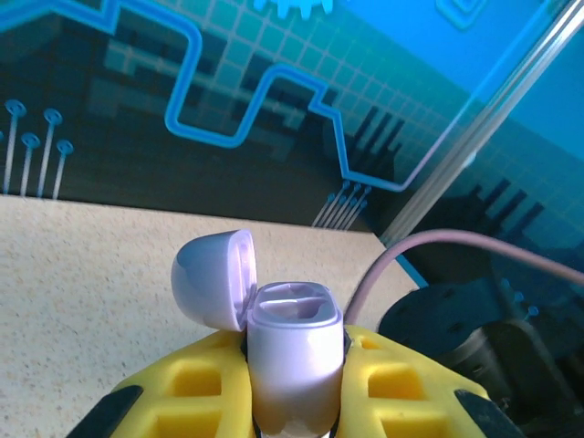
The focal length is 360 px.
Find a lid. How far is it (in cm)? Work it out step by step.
Pixel: (213, 277)
Endpoints: (210, 236), (217, 328)
Apparent size = √((217 − 210)² + (328 − 236)²) = 92 px
Real size ≈ 1.9 cm
Distance = focal length × real size / apparent size = 360 × 1.9 / 92 = 7.4 cm
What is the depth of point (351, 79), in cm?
60.5
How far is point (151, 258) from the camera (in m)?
0.504
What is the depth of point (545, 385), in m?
0.155
